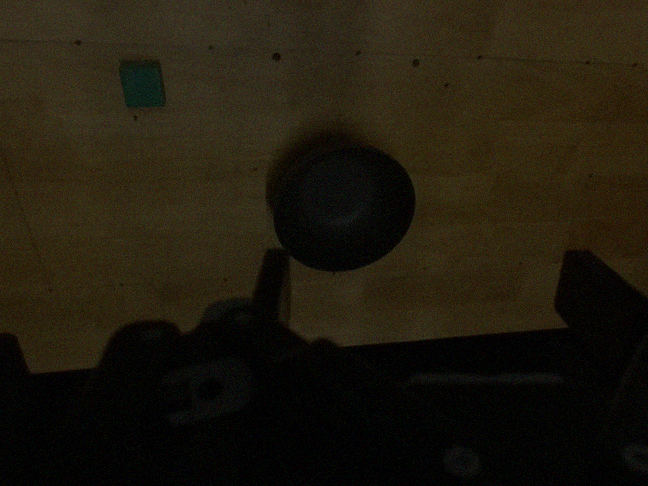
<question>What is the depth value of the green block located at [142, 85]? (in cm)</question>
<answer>The camera is 43.7 centimeters from the green block located at [142, 85].</answer>
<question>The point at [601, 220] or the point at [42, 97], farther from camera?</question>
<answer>The point at [601, 220] is farther.</answer>
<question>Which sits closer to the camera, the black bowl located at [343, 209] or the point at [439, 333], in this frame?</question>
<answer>Looks like the black bowl located at [343, 209].</answer>
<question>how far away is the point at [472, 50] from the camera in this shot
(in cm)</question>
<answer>About 47.6 centimeters from the camera.</answer>
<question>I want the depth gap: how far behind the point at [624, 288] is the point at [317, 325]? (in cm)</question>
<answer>49.8 centimeters farther.</answer>
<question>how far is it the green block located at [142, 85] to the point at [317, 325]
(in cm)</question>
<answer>Approximately 34.2 centimeters.</answer>
